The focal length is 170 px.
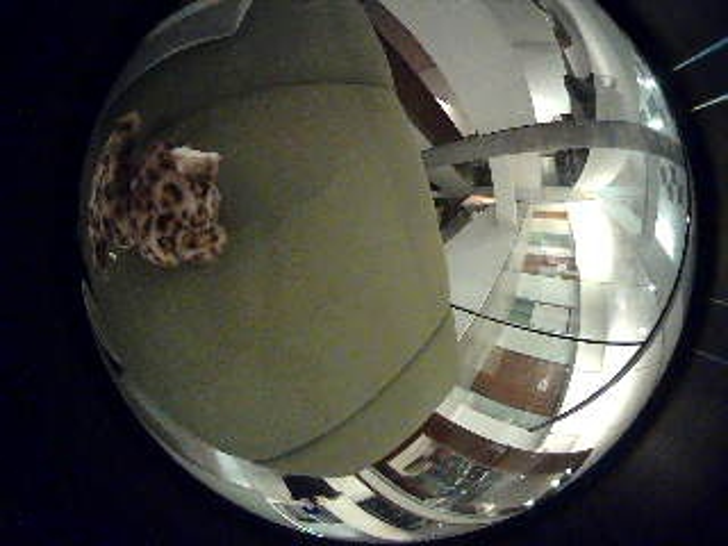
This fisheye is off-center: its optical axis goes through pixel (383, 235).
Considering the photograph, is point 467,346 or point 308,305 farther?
point 467,346

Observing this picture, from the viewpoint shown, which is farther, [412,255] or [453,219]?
[453,219]

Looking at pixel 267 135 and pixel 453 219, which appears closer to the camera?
pixel 267 135

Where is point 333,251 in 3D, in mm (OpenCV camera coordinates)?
(-65, 28, 216)

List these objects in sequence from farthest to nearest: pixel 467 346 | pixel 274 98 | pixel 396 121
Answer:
pixel 467 346, pixel 396 121, pixel 274 98

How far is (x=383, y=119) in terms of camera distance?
0.258 m

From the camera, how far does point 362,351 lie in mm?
252

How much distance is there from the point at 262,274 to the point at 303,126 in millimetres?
183

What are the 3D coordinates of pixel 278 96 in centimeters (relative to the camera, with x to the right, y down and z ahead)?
(-12.9, -16.5, 15.1)

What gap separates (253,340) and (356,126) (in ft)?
1.048

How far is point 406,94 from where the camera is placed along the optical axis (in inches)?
151.58

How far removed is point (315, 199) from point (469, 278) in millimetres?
3094

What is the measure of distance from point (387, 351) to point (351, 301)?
0.515 feet

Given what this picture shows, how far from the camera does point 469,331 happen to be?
176.3 cm

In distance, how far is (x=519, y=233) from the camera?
3732 mm

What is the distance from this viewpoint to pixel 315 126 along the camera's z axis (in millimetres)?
188

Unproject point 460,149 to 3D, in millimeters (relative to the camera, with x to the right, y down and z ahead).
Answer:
(2107, -2199, 4067)

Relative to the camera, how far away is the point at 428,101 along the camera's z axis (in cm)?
450.2

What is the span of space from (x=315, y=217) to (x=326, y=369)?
23.3 cm

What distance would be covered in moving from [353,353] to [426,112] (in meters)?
5.799

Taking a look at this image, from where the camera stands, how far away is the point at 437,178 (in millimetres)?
5808

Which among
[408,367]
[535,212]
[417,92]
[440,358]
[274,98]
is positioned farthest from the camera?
[535,212]

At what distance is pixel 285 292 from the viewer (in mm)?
177
